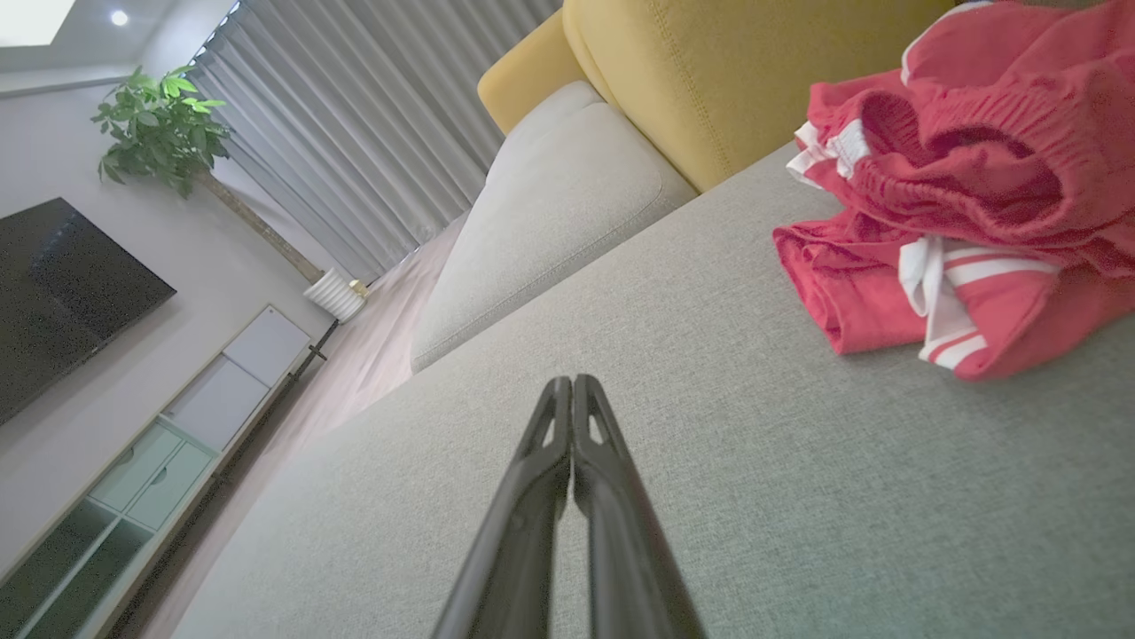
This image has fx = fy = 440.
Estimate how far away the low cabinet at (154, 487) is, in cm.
189.3
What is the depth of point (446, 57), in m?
3.214
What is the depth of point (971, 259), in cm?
17.6
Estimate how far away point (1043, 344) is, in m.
0.149
